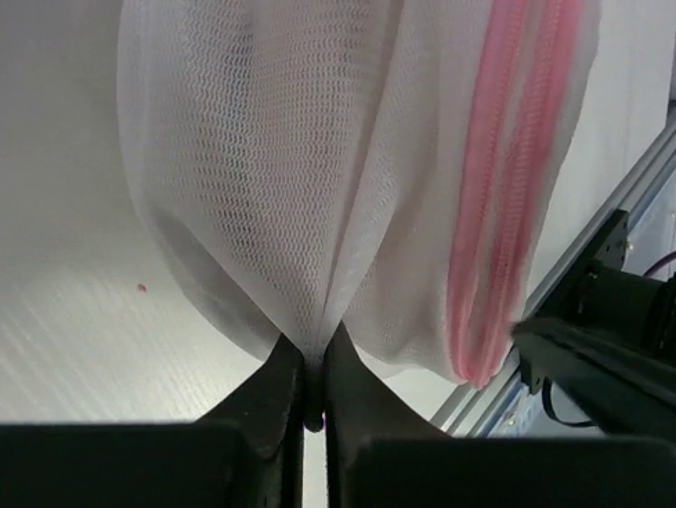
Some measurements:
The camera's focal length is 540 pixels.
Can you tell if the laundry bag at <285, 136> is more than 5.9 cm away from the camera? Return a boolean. True
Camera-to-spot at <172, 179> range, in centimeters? 11.2 cm.
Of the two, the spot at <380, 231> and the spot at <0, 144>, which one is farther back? The spot at <0, 144>.
